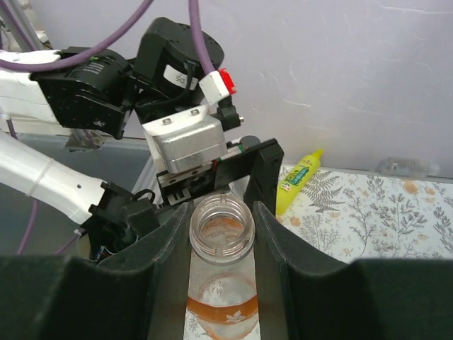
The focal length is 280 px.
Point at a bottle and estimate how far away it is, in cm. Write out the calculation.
Position in the image: (293, 183)
Edges: (288, 173), (303, 185)
Size in the image = √((303 - 288)² + (185 - 173)²) = 19 px
Real size ≈ 3.9 cm
Distance from the camera = focal length · real size / size in the image = 280 · 3.9 / 19 = 57.5 cm
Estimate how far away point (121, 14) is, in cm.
51.5
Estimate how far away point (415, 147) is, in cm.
61.7
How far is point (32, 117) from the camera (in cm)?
27.3
